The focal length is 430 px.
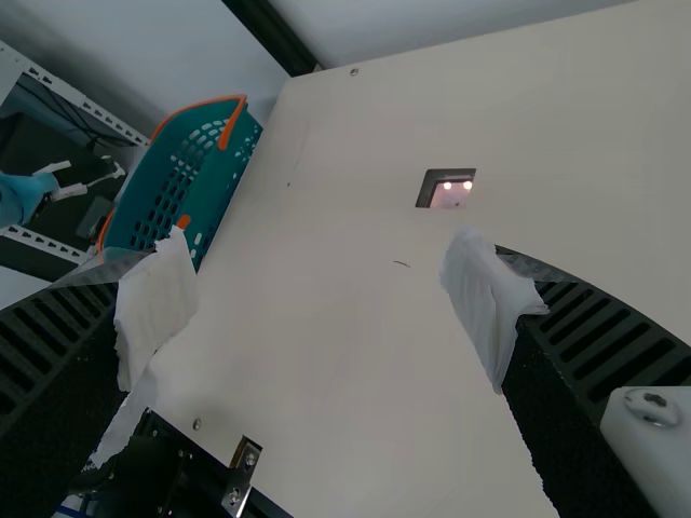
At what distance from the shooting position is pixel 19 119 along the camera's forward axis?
1.061 meters

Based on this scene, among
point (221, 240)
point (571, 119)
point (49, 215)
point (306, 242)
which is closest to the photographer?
point (571, 119)

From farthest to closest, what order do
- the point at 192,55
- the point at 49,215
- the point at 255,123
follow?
1. the point at 49,215
2. the point at 192,55
3. the point at 255,123

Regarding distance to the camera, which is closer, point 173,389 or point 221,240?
point 173,389

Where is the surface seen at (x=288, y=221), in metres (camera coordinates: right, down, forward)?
(-0.082, -0.052, 0.607)

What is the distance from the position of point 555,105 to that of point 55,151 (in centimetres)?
120.8

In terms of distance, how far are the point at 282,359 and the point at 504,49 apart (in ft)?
1.508

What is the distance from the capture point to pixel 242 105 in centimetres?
73.4

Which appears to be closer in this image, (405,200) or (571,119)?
(571,119)

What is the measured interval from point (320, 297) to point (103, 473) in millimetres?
302

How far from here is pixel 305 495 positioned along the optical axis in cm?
42.4

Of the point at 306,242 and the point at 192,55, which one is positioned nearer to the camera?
the point at 306,242

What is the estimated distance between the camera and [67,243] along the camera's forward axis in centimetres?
112.7

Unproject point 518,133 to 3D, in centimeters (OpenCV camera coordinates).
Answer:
(18.3, -13.3, 44.8)

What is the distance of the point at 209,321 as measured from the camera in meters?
0.621

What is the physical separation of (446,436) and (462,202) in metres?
0.235

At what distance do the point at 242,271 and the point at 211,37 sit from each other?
50.1 centimetres

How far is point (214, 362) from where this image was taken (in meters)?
0.579

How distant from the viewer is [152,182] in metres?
0.875

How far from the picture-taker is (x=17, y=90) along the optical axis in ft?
3.415

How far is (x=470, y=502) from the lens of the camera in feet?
1.113

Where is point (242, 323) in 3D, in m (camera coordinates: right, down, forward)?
(-0.142, 0.089, 0.579)

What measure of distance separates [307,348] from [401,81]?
38.3 cm
